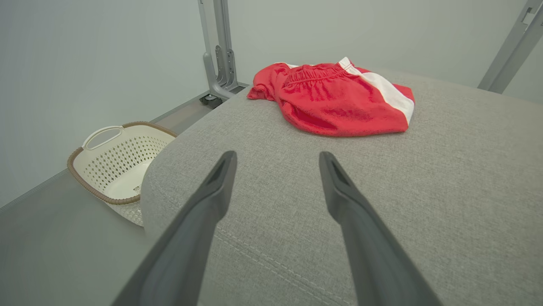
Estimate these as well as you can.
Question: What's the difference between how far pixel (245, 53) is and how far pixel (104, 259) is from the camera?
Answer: 51.5 cm.

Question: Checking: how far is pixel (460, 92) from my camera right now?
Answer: 35.8 cm.

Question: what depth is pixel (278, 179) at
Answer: 22.1 cm.

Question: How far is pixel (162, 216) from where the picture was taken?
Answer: 22.2 cm.

